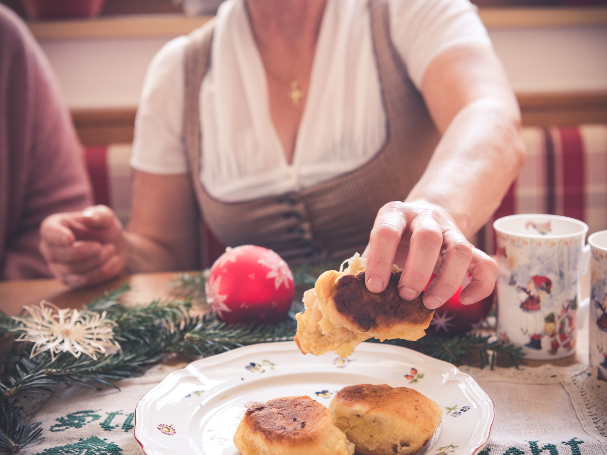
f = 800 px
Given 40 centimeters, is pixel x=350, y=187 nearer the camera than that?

No

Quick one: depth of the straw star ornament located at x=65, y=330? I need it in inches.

Around 23.6 inches

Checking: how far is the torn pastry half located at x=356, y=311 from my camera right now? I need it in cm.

Around 49.4 centimeters

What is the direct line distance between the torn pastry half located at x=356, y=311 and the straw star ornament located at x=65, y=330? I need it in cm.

Around 23.8 centimeters

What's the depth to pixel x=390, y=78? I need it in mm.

Around 846 millimeters

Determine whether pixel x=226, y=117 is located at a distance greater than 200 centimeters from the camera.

No

